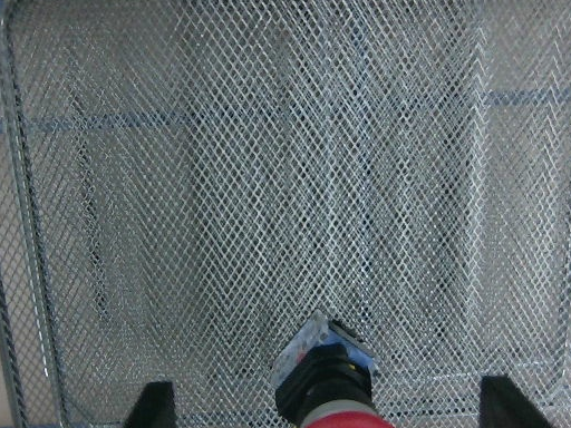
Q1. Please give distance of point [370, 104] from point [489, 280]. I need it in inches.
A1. Roughly 6.1 inches.

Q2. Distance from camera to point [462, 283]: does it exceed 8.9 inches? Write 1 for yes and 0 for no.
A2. 1

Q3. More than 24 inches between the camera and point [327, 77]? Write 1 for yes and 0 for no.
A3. 0

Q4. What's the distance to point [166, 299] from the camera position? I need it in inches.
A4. Around 14.9 inches.

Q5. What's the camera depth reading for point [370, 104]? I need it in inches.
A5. Roughly 13.6 inches.

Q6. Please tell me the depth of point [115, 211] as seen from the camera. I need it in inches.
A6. It's about 14.2 inches away.

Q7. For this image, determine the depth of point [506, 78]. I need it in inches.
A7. Point [506, 78] sits about 13.4 inches away.

